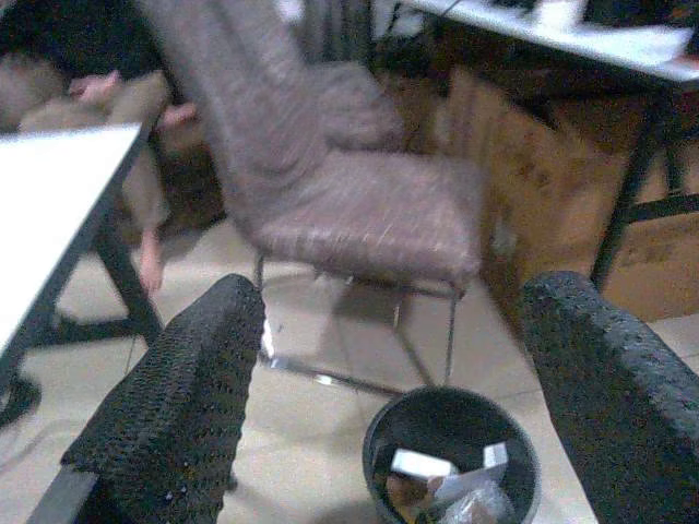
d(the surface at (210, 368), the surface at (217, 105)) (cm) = 74
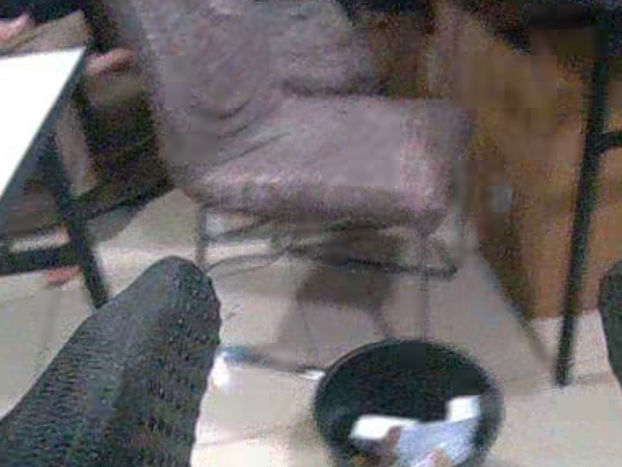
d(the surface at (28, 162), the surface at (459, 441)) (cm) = 64
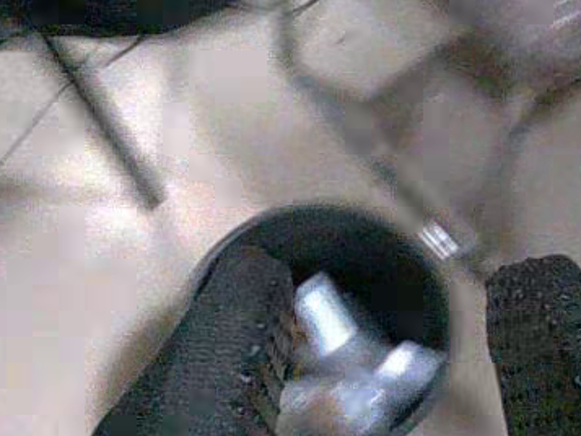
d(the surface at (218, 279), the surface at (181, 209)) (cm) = 88
